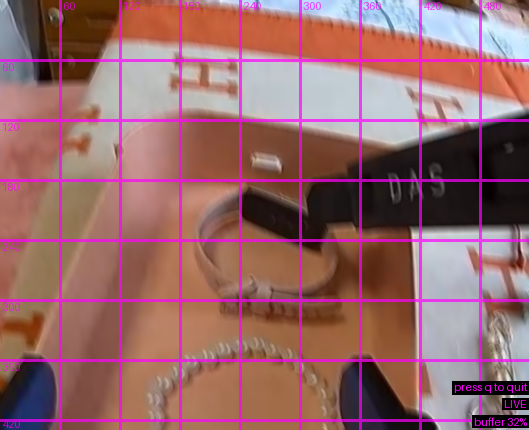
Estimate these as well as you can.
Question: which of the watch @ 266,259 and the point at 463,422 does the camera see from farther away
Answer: The watch @ 266,259

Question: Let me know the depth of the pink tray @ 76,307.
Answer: ~16.9 cm

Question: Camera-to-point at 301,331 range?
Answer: ~21.0 cm

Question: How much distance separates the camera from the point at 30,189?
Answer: ~40.5 cm

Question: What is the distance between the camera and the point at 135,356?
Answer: ~19.2 cm

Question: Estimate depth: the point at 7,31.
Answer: ~101.7 cm

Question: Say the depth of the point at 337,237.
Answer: ~24.5 cm

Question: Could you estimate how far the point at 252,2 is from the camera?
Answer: ~42.2 cm

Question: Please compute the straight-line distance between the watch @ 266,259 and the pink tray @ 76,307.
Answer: ~9.6 cm

